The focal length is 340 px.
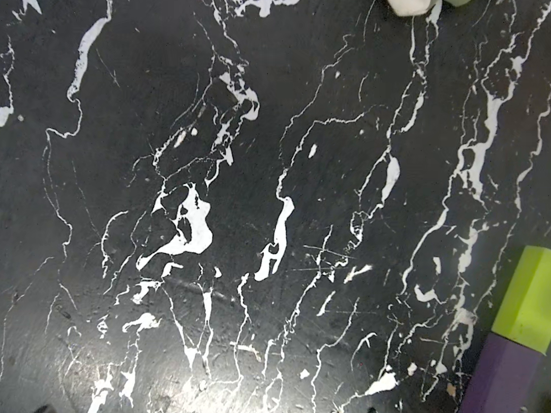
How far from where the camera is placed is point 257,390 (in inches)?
8.43

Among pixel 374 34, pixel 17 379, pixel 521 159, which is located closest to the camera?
pixel 17 379

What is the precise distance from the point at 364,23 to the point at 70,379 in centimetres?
27.5

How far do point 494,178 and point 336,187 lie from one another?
110 mm

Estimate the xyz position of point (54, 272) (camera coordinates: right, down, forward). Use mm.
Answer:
(-132, 37, 186)

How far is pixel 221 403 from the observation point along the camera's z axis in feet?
0.685

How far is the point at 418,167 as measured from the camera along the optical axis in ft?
0.782

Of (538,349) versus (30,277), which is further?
(538,349)

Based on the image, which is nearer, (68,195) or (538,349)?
(68,195)

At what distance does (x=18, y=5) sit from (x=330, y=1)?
0.182 m

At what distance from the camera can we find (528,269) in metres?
0.246

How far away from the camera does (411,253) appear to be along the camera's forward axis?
237 millimetres

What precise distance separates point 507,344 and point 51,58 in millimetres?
327

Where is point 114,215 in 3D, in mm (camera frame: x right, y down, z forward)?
(-98, 5, 195)

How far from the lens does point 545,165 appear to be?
0.259 meters

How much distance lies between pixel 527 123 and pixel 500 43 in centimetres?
5.2

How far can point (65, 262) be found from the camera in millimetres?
188

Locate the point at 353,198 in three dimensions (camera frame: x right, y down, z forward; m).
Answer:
(0.048, -0.004, 0.228)

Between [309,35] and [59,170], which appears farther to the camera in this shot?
[309,35]

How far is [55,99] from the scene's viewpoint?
0.188 meters

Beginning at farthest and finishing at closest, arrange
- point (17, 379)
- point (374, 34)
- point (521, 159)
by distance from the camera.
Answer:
point (521, 159)
point (374, 34)
point (17, 379)

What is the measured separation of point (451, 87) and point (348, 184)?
90mm

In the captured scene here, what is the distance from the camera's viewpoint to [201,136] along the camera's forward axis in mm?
207
